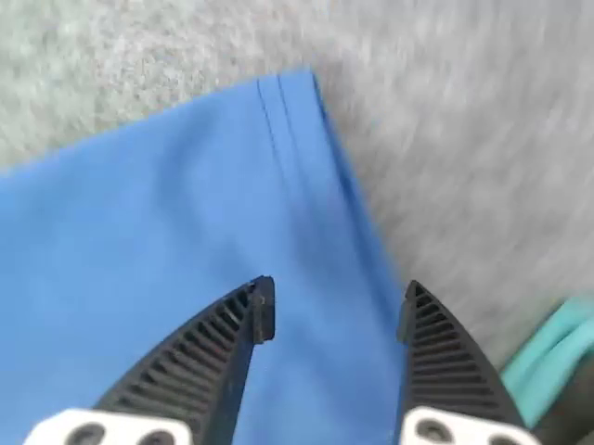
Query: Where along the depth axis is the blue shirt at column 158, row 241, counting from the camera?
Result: Approx. 165mm
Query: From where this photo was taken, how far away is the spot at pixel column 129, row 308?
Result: Approx. 168mm
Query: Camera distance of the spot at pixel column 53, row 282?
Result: Approx. 164mm
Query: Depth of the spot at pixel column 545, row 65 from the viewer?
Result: Approx. 165mm
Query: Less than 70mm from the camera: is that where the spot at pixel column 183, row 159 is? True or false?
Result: False
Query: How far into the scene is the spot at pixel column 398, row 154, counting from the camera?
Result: Approx. 167mm
